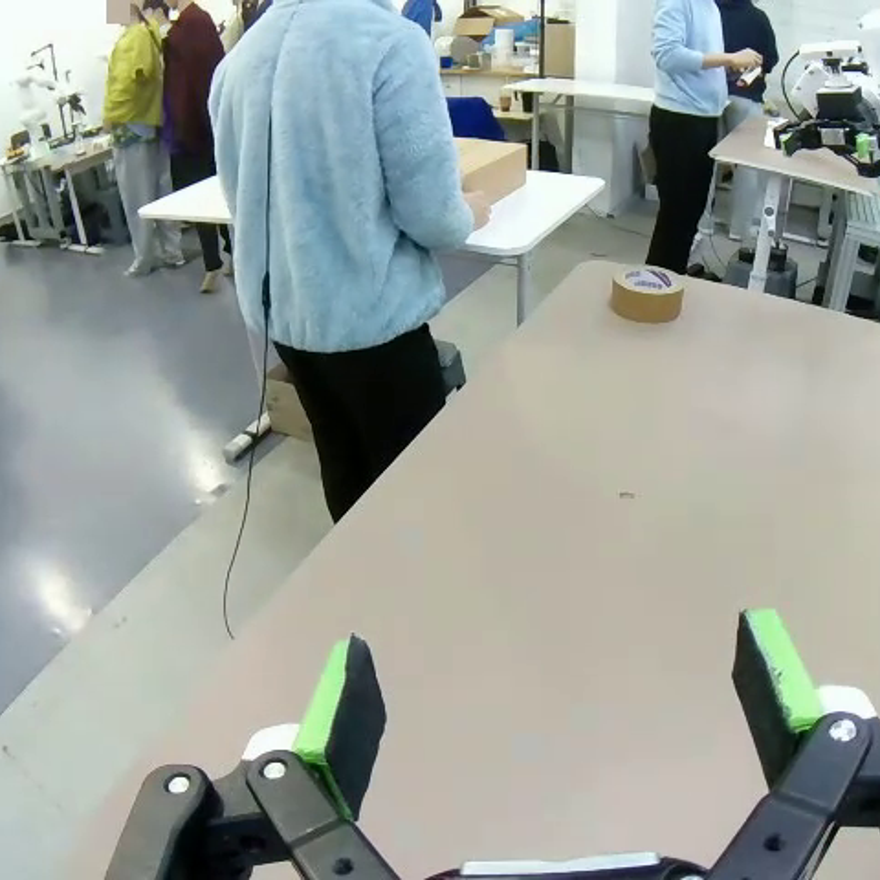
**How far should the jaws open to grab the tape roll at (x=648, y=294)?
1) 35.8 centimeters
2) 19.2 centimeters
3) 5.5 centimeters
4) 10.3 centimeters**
4

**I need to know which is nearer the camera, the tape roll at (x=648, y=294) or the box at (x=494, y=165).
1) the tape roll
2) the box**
1

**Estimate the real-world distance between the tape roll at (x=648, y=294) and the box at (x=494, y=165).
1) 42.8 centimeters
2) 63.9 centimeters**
2

